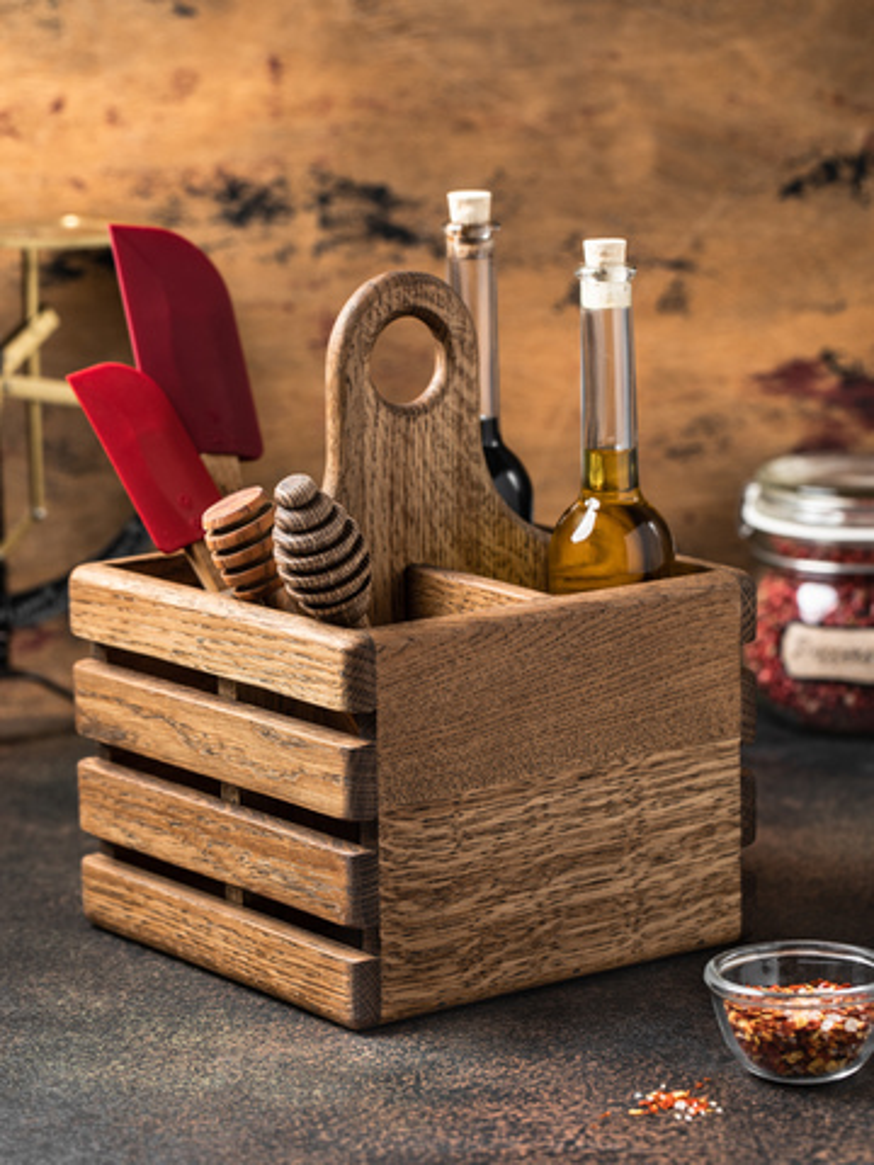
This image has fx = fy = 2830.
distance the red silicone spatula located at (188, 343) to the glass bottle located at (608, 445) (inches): 6.8
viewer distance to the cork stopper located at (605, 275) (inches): 41.6
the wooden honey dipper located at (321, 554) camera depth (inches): 39.1
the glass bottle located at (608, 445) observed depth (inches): 42.4
